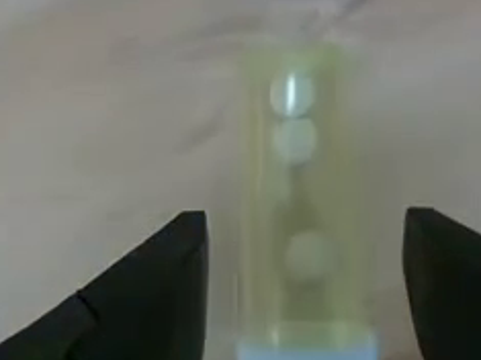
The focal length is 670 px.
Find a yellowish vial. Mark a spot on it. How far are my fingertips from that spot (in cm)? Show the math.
Where the fingertips would meet: at (305, 240), depth: about 11.0 cm
Yellowish vial: at (297, 219), depth: about 13.9 cm
Ahead = object depth - fingertip depth = 13.9 - 11.0 = 2.9 cm
Right of the fingertips: about 0.1 cm
Down from the fingertips: about 0.1 cm
Total distance = sqrt(ahead^2 + right^2 + down^2) = sqrt(2.9^2 + 0.1^2 + 0.1^2) = 2.9 cm
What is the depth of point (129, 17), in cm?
14.5
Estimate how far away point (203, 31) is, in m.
0.144
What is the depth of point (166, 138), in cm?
14.4
